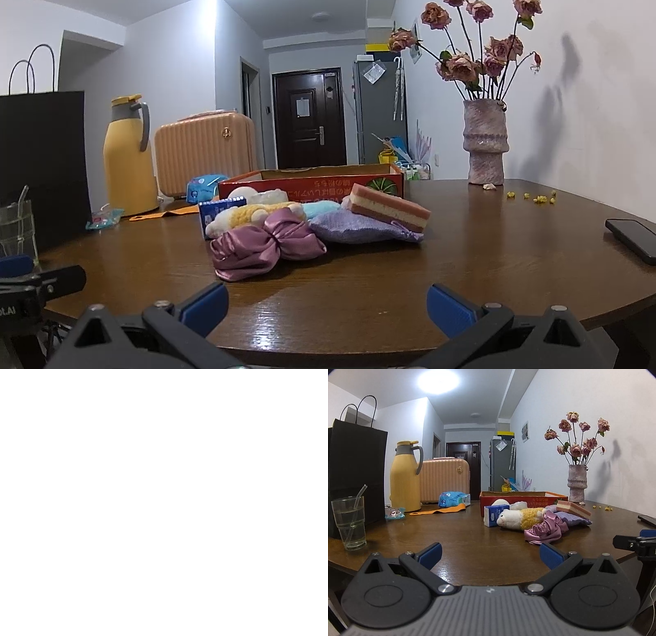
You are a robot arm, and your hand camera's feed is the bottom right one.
Seen from the camera, which is farther off, the white-and-yellow plush toy at column 518, row 518 or the spot at pixel column 501, row 374?
spot at pixel column 501, row 374

Give the 3D distance separating the spot at pixel column 501, row 374 and the white-and-yellow plush toy at column 518, row 518. Report lengths in m.
2.786

Checking: how far is the spot at pixel column 572, row 387 from the spot at pixel column 593, row 441? Report lengths in m.
0.748

